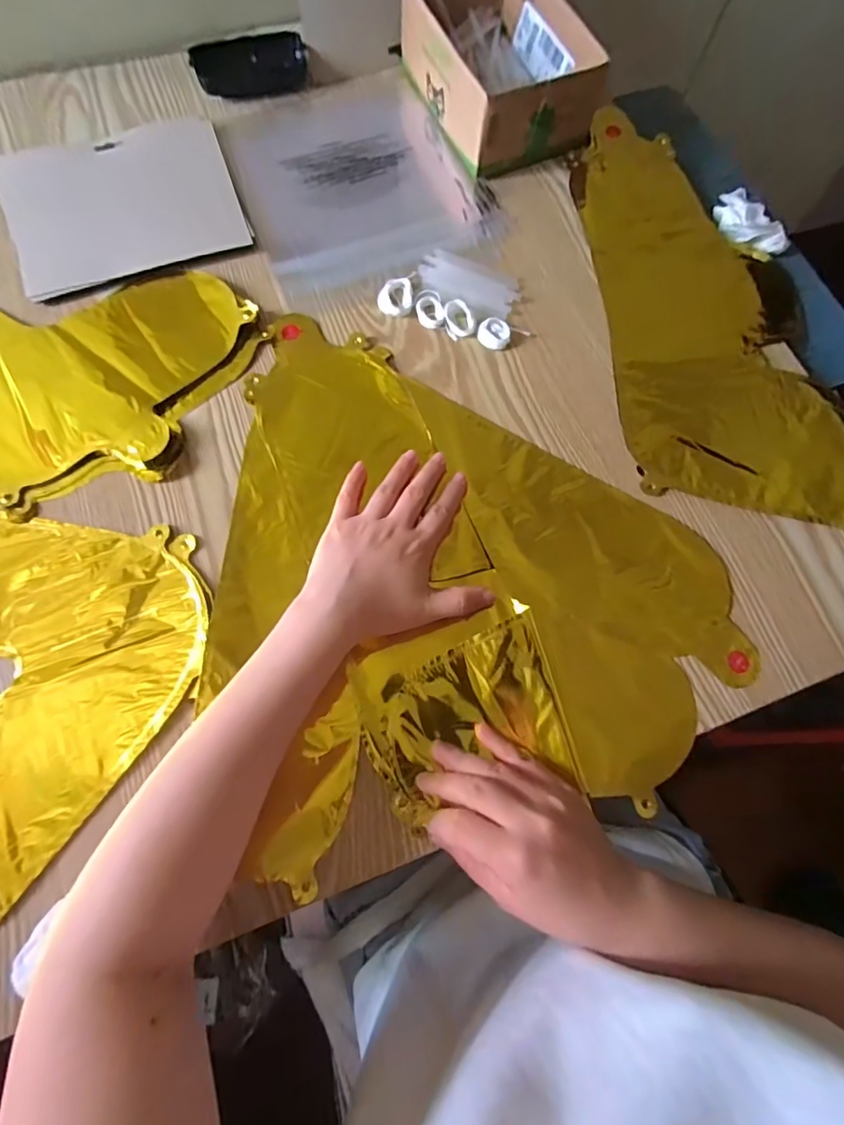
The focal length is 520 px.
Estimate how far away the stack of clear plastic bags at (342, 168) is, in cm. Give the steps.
Edges: (262, 250), (486, 184)
Real size ≈ 22.4 cm
Apparent size = sqrt((486 - 262)^2 + (250 - 184)^2) = 234 px
Depth = focal length * real size / apparent size = 520 * 22.4 / 234 = 49.8 cm
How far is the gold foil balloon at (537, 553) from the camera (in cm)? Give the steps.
Edges: (302, 316), (302, 905)
Real size ≈ 44.1 cm
Apparent size = 905 - 316 = 589 px
Depth = focal length * real size / apparent size = 520 * 44.1 / 589 = 38.9 cm
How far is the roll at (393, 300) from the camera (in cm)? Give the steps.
Edges: (394, 278), (394, 318)
Real size ≈ 3.4 cm
Apparent size = 318 - 278 = 40 px
Depth = focal length * real size / apparent size = 520 * 3.4 / 40 = 44.2 cm
